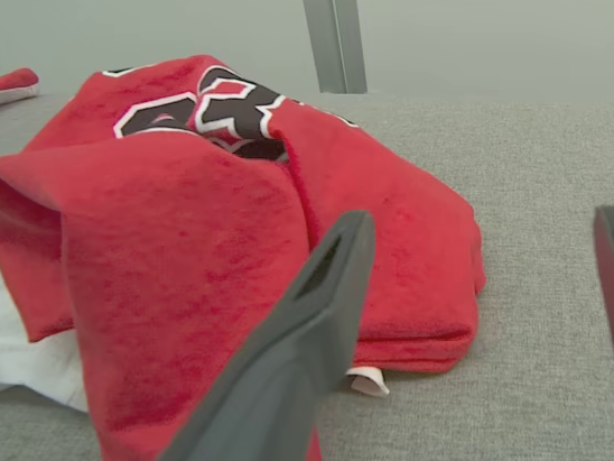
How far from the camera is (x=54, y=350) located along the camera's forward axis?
0.248 meters

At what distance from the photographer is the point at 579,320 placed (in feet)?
0.745

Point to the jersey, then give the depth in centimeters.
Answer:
(193, 240), 19.1 centimeters

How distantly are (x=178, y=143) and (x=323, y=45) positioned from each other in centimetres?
63.6

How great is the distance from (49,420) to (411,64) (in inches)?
24.94

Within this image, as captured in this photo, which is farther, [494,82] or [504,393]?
[494,82]

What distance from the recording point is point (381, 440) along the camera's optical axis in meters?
0.210

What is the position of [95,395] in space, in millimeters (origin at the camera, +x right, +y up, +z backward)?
(-61, -49, -193)

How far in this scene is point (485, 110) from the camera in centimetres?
41.6

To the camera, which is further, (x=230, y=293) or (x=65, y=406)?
(x=65, y=406)

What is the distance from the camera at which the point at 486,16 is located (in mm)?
678

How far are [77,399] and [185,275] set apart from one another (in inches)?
3.08

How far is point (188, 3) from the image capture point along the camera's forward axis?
0.818m

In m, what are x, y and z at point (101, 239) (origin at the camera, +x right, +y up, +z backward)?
(-0.056, -0.002, -0.178)

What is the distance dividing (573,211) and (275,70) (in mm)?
623

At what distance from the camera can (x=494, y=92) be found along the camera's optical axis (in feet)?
2.408

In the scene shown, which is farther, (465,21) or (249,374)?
(465,21)

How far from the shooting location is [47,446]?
0.802 ft
